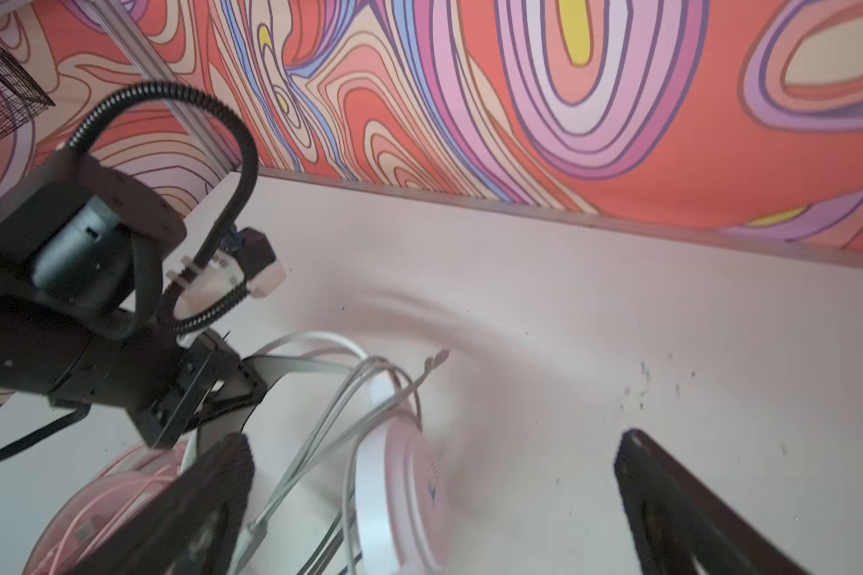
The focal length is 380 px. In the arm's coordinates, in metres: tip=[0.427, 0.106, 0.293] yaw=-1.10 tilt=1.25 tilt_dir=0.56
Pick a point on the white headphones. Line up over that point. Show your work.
White headphones: at (401, 489)
Spot straight below the gripper: (524, 570)
Gap right in the picture ≈ -0.055 m
Gap up in the picture ≈ 0.025 m
Picture right, in the arm's axes = (cos(yaw), sin(yaw)) = (cos(-1.10), sin(-1.10)) = (0.454, -0.891)
Picture up, in the arm's axes = (-sin(yaw), cos(yaw)) = (0.891, 0.454)
Move = gap right × picture right + gap up × picture up = -0.055 × (0.454, -0.891) + 0.025 × (0.891, 0.454) = (-0.003, 0.060) m
Goal = tip + move = (0.427, 0.106) + (-0.003, 0.060) = (0.424, 0.166) m
Distance to move = √((-0.003)² + 0.060²) = 0.060 m
Lined up before moving (within 0.02 m)? 0.060 ≥ 0.02, so no
